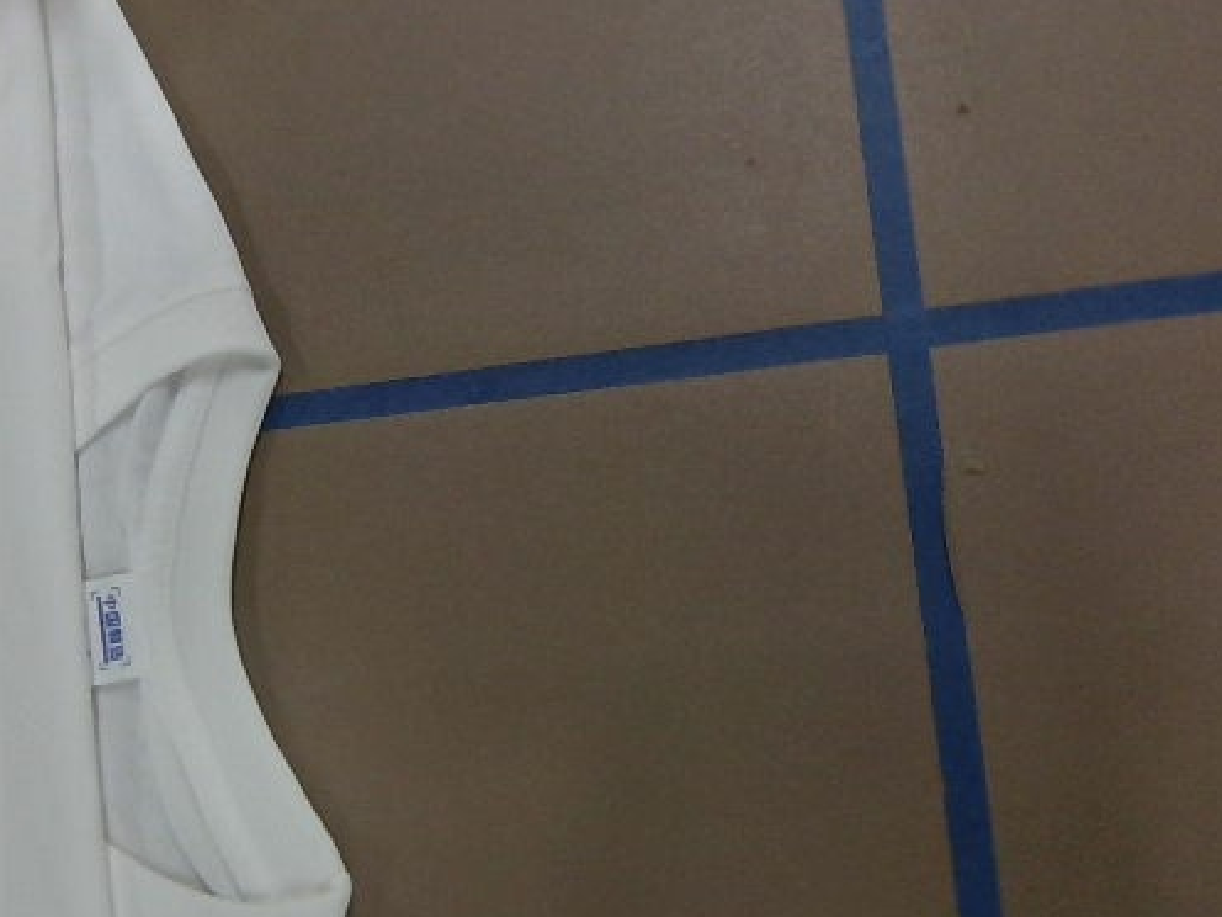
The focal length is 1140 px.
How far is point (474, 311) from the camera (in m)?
0.317
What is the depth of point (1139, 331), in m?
0.280
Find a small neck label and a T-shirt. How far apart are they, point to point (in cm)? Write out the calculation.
Small neck label: at (112, 602), depth ≈ 31.6 cm
T-shirt: at (1, 861), depth ≈ 31.3 cm
Difference across the image ≈ 7.7 cm
Depth difference = 31.6 - 31.3 = 0.3 cm
Total distance = sqrt(difference across the image^2 + depth difference^2) = sqrt(7.7^2 + 0.3^2) = 7.7 cm
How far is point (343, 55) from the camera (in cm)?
33.6
